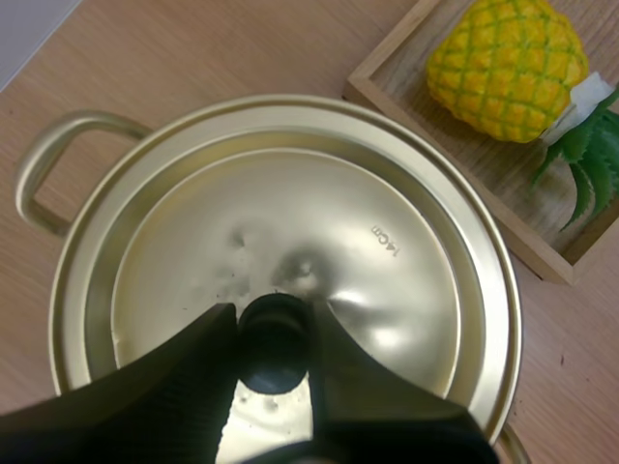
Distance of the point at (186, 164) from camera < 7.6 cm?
nope
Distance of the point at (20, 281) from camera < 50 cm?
yep
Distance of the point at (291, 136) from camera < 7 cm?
nope
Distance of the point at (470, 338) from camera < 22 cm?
yep
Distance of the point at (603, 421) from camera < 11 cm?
nope
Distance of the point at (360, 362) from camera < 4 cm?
nope
